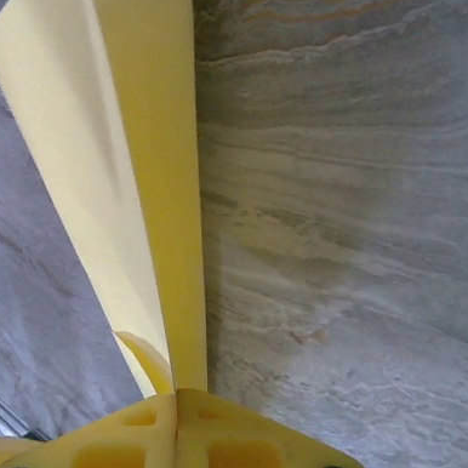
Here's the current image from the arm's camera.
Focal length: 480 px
the yellow paper at <146, 126> relative to the jaws, all three axes please
Report lengths in mm. Return JSON. Positive means right and down and forward.
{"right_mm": -7, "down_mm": -47, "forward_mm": 48}
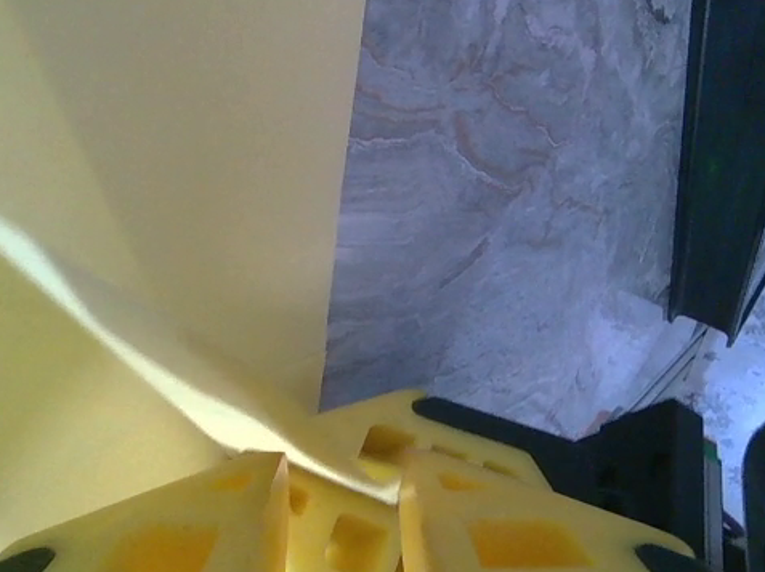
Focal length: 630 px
the paper at <133, 103> relative to the jaws, all three axes please
Report lengths in mm. Return JSON. Use signs: + is right and down and forward.
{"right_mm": -29, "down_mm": -52, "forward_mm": 20}
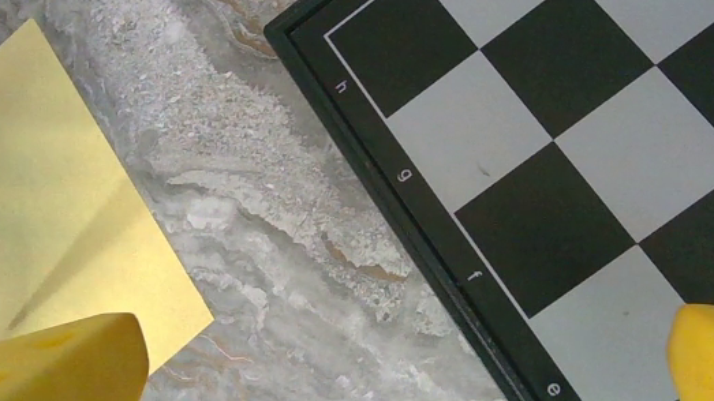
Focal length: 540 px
the chessboard at <605, 79> relative to the jaws, all three axes please
Report lengths in mm. Return JSON. Positive means right and down and forward.
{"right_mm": 65, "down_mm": -15, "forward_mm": 93}
